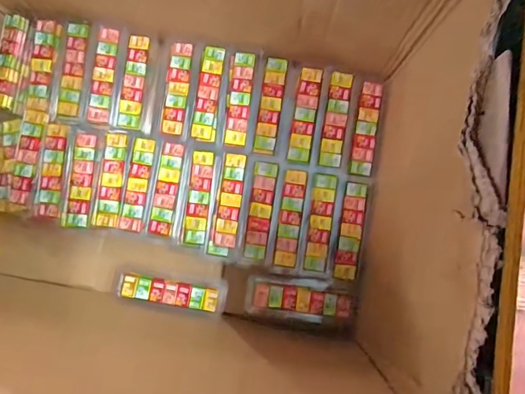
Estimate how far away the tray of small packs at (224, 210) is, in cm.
54.0
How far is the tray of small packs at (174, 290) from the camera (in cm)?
54.9
